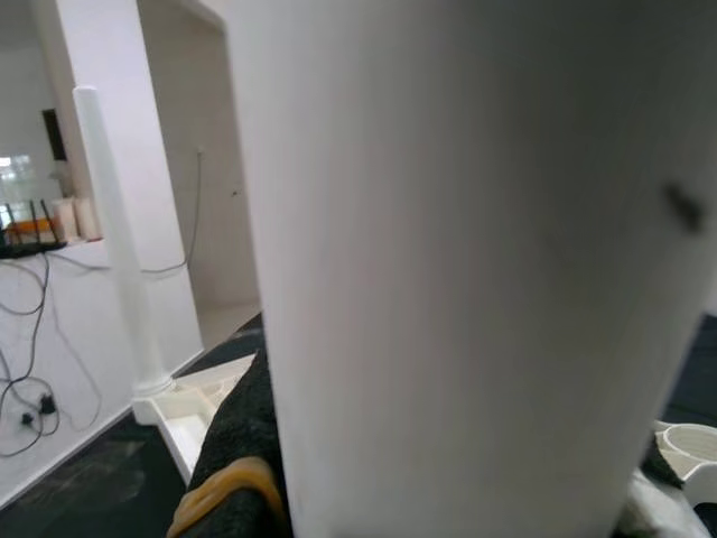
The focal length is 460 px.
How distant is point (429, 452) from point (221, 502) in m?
0.03

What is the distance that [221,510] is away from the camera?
0.06 metres

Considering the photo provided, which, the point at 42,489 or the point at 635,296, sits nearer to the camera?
the point at 635,296

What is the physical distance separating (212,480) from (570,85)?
0.217 ft

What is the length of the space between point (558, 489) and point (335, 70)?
0.06 m

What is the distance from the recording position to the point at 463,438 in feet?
0.18

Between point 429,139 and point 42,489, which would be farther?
point 42,489

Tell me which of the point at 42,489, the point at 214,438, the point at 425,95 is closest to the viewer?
the point at 425,95

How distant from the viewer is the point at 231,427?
0.235 ft

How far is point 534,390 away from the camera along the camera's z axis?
5.4cm

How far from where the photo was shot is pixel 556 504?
6.1 centimetres

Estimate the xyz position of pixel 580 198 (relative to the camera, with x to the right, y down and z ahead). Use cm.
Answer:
(2.2, -0.7, 4.6)

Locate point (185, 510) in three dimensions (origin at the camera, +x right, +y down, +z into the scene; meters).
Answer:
(-0.024, 0.034, 0.062)

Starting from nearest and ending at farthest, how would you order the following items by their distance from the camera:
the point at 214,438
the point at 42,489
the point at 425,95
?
the point at 425,95 → the point at 214,438 → the point at 42,489

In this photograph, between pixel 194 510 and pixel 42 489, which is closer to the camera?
pixel 194 510

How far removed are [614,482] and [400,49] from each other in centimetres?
6.2

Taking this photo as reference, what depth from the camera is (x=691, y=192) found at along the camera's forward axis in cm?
4.6

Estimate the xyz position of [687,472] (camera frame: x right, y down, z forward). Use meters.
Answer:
(0.227, 0.143, 0.313)

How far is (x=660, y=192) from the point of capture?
46mm

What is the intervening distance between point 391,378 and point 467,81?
0.03 m

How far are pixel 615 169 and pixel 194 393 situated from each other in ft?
1.76

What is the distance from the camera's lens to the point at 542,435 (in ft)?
0.18

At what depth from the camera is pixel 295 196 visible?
0.05 meters
